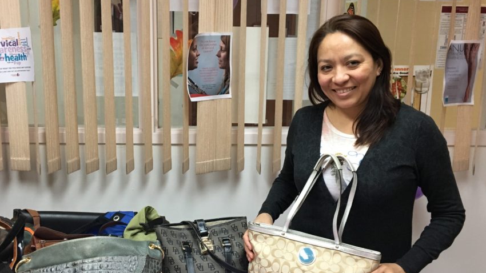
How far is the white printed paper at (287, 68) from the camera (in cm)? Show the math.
Edges: (287, 37), (286, 100)
True size ≈ 29.7 cm
Size in the image = √((287 - 286)² + (100 - 37)²) = 63 px
Focal length ≈ 420 px
Depth = focal length · true size / size in the image = 420 · 29.7 / 63 = 198.0 cm
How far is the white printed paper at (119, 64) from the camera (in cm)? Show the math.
Edges: (116, 32), (116, 97)
True size ≈ 30.2 cm
Size in the image = 97 - 32 = 65 px
Depth = focal length · true size / size in the image = 420 · 30.2 / 65 = 195.1 cm
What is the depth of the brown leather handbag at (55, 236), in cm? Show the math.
Edges: (24, 253), (90, 235)
True size ≈ 23.3 cm
Size in the image = √((90 - 24)² + (253 - 235)²) = 68 px
Depth = focal length · true size / size in the image = 420 · 23.3 / 68 = 143.9 cm
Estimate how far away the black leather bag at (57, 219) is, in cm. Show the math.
Edges: (13, 211), (103, 215)
True size ≈ 38.2 cm
Size in the image = √((103 - 13)² + (215 - 211)²) = 90 px
Depth = focal length · true size / size in the image = 420 · 38.2 / 90 = 178.3 cm
